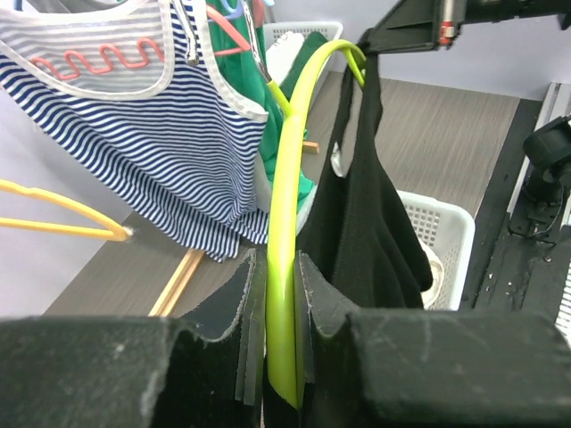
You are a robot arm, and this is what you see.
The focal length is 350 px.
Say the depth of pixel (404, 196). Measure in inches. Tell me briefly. Depth: 22in.
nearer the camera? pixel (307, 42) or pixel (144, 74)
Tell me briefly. pixel (144, 74)
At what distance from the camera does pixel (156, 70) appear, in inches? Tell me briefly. The camera is 16in from pixel (156, 70).
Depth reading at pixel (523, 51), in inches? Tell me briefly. That's 29in.
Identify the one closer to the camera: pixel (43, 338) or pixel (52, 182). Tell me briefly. That's pixel (43, 338).
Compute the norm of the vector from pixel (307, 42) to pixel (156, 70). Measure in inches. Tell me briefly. About 23in, straight-line.
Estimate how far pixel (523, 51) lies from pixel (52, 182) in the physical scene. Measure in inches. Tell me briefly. That's roughly 39in.
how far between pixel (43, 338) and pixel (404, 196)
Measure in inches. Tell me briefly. The distance is about 23in.
